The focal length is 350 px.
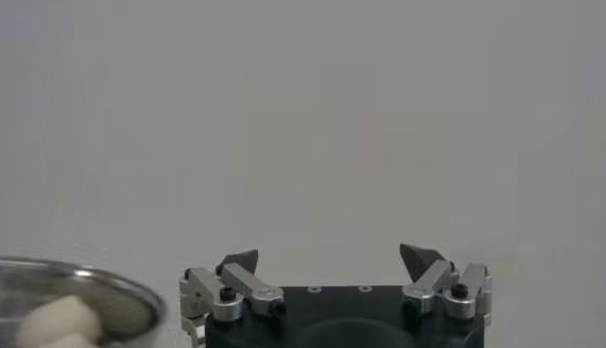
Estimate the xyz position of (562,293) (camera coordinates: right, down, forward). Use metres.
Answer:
(0.427, 0.195, 0.562)

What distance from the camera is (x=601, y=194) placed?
57.6 cm

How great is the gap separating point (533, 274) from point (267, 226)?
455mm

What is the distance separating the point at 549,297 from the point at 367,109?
0.43m

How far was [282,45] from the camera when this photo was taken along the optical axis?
58.0cm

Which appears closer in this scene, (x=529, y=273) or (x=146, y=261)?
(x=529, y=273)

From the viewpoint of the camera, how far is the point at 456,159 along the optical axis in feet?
1.96

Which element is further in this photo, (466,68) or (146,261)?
(146,261)

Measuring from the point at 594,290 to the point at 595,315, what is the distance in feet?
0.12

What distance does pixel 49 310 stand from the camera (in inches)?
16.52

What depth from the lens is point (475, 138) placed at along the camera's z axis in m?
0.59

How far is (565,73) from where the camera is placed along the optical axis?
56.2 centimetres

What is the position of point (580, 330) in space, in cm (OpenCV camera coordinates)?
(44.8, 25.2, 55.1)

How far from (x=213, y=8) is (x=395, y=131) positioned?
0.36 m

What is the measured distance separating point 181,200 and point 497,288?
55.3cm

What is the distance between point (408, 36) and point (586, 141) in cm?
35.5

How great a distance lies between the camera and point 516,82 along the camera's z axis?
0.57m

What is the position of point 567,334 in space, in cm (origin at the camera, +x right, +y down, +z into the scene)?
(42.6, 25.9, 55.2)

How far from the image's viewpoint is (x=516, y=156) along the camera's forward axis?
1.936 ft

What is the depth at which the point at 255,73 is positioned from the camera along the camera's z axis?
1.927 feet
